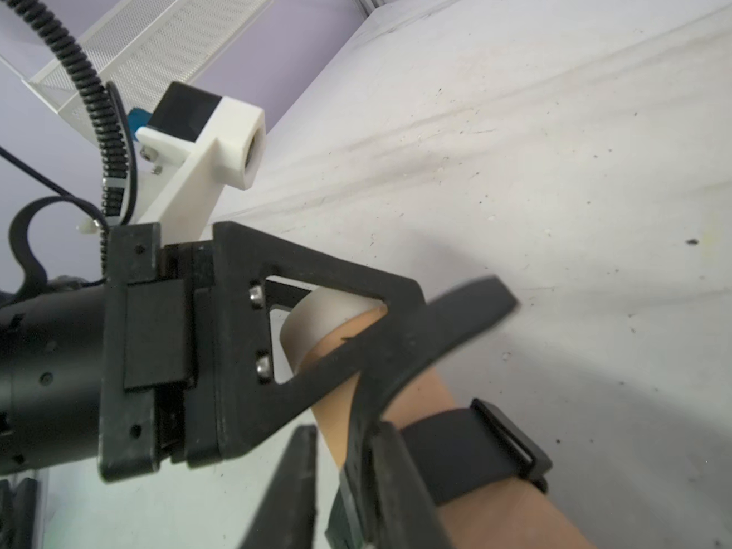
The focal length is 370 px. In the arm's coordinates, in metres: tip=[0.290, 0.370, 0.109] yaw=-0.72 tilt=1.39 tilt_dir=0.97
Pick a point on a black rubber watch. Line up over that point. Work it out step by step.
Black rubber watch: at (452, 464)
Going straight down, the gripper lands at: (358, 456)
Gap right in the picture ≈ 0.017 m
Gap up in the picture ≈ 0.003 m
Picture right, in the arm's axes = (cos(yaw), sin(yaw)) = (cos(-0.72), sin(-0.72)) = (0.752, -0.659)
Picture up, in the arm's axes = (-sin(yaw), cos(yaw)) = (0.659, 0.752)
Move = gap right · picture right + gap up · picture up = 0.017 · (0.752, -0.659) + 0.003 · (0.659, 0.752) = (0.015, -0.009) m
Target = tip + move = (0.290, 0.370) + (0.015, -0.009) = (0.305, 0.361) m
Distance to move = √(0.015² + (-0.009)²) = 0.017 m
Lined up already (within 0.02 m)? 0.017 < 0.02, so yes
